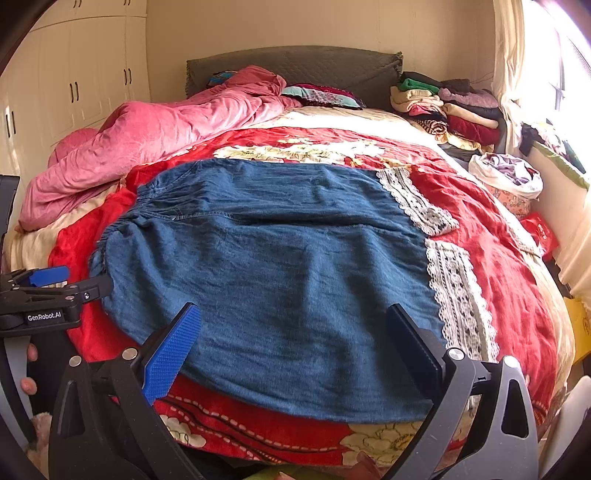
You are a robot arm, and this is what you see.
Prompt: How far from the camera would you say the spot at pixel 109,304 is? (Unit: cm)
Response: 17.6 centimetres or so.

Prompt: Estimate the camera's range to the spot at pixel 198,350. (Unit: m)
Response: I'd estimate 0.161 metres.

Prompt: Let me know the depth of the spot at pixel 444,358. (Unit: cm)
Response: Estimated at 6.1 centimetres.

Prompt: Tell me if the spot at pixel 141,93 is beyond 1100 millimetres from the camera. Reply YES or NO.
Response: YES

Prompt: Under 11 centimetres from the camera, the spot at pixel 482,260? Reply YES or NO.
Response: NO

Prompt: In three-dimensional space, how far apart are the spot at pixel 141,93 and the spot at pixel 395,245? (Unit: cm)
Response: Looks like 318.0 centimetres.

